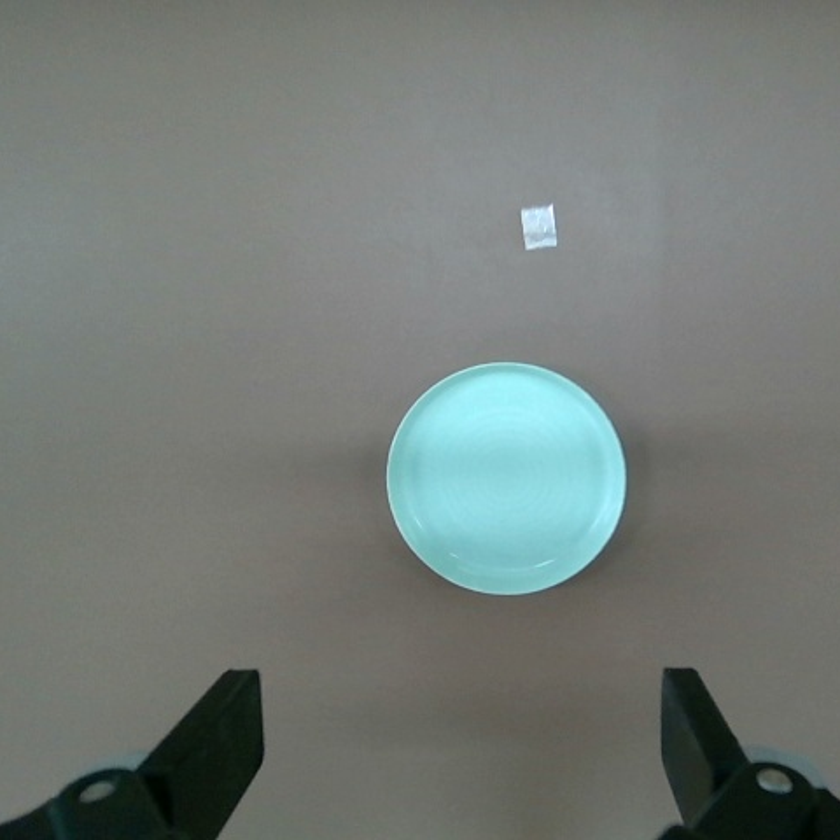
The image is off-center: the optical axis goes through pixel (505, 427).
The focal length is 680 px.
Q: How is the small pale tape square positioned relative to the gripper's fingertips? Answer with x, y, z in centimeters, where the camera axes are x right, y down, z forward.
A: [3.4, -21.8, 34.2]
